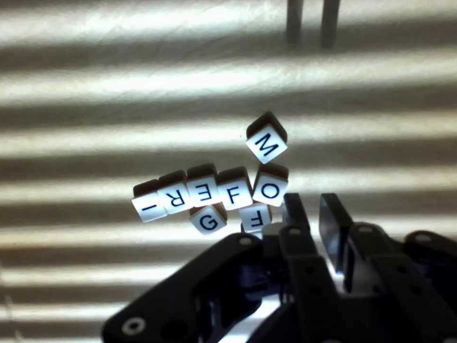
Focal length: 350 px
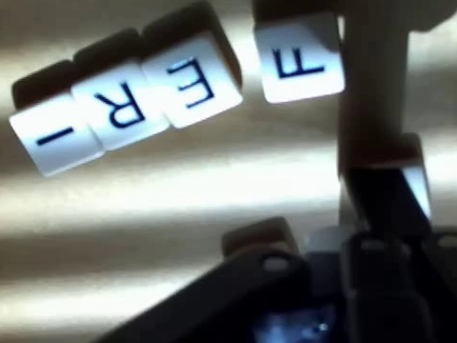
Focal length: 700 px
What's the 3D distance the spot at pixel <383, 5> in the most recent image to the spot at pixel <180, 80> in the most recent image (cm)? approx 4.9cm
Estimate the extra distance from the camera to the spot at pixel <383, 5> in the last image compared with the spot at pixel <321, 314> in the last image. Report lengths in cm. About 2.9cm.
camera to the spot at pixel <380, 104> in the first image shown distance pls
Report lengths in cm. Estimated at 19.7cm.
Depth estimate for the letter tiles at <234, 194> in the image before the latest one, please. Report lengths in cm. Roughly 22.0cm from the viewpoint.
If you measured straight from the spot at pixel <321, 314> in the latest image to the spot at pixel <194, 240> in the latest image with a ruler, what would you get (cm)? About 6.9cm, straight-line.
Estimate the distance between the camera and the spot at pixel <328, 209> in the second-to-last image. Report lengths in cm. It's 15.2cm away.
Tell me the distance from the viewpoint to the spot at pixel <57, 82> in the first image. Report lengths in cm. Maybe 21.2cm.
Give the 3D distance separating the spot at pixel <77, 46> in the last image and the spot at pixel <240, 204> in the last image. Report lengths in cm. Around 5.7cm.
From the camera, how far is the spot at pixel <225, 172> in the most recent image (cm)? Approximately 17.8cm.
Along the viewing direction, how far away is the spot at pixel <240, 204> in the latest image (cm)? That's 18.1cm.
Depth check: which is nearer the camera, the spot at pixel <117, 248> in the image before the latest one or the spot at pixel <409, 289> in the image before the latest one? The spot at pixel <409, 289> in the image before the latest one, I think.
